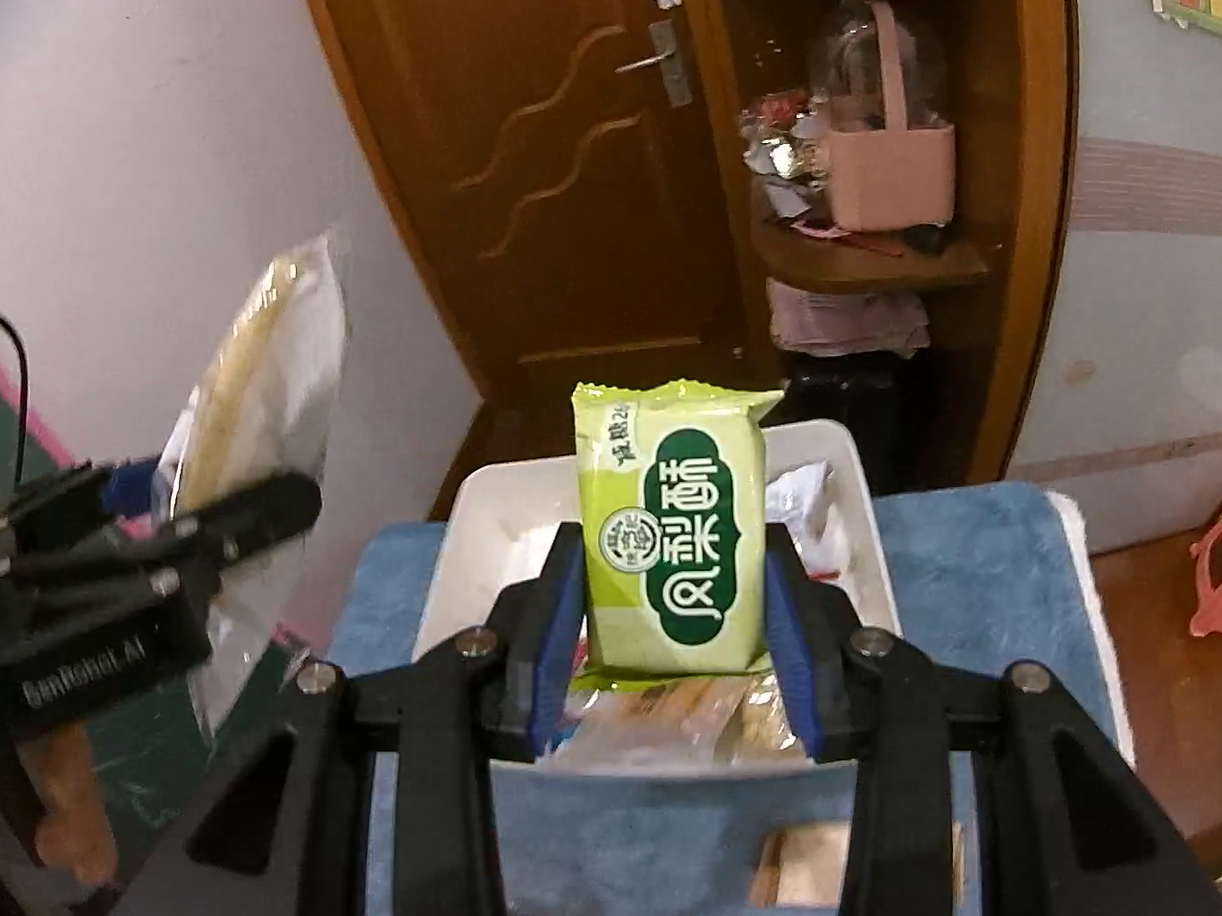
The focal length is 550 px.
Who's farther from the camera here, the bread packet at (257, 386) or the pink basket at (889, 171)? The pink basket
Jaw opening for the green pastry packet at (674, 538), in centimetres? 3.7 centimetres
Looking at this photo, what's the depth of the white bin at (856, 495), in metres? 0.352 metres
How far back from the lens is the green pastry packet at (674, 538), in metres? 0.106 metres
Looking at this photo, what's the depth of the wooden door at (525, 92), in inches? 40.6 inches
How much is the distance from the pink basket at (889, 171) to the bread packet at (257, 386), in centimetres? 70.2 centimetres
